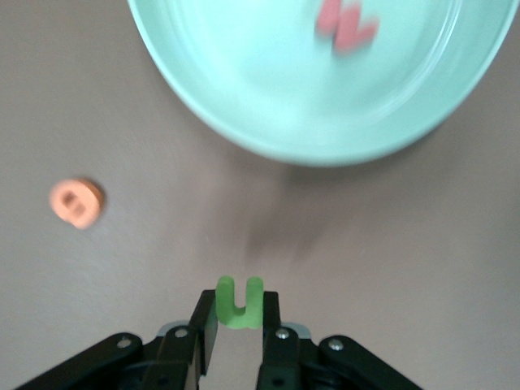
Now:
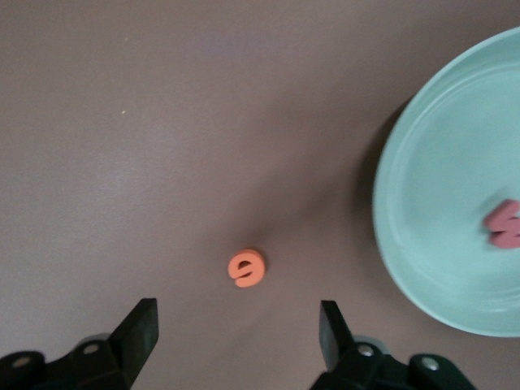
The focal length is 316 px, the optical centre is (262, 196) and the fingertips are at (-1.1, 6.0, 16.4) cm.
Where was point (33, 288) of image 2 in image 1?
out of view
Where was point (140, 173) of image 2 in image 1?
out of view
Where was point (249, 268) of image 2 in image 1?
[78, 202]
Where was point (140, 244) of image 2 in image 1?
out of view
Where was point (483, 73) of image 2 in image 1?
out of view
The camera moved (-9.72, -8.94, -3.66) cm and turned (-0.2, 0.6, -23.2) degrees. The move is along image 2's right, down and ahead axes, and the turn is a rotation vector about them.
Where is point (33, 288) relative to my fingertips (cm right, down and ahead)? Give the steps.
Same point in image 1: out of view, so can't triangulate
Estimated depth ≈ 23.5 cm
Right of the camera ≈ -17.2 cm
Down from the camera ≈ 6.9 cm
Offset = (right, down, depth) - fingertips = (-17.2, 6.9, 23.5) - (-1.1, 6.0, 16.4) = (-16.1, 0.9, 7.1) cm
Between the fingers? no
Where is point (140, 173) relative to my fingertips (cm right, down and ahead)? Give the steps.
Same point in image 1: out of view, so can't triangulate
Estimated depth ≈ 21.6 cm
Right of the camera = (x - centre x) × depth / focal length = (140 - 262) × 21.6 / 316 = -8.3 cm
Down from the camera = (y - centre y) × depth / focal length = (173 - 196) × 21.6 / 316 = -1.6 cm
Offset = (right, down, depth) - fingertips = (-8.3, -1.6, 21.6) - (-1.1, 6.0, 16.4) = (-7.2, -7.6, 5.2) cm
Between the fingers? no
